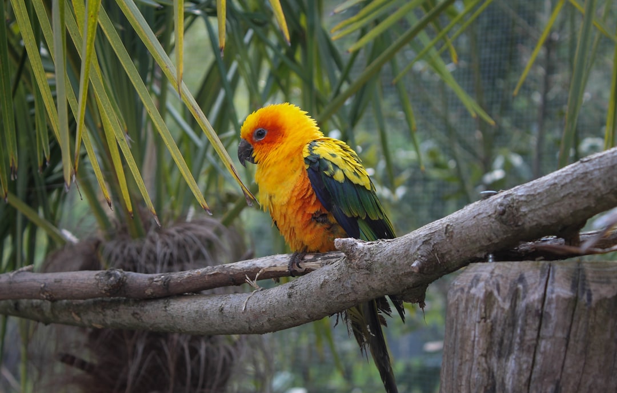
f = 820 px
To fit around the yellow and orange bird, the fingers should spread 9 centimetres.
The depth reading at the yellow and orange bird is 68 centimetres.
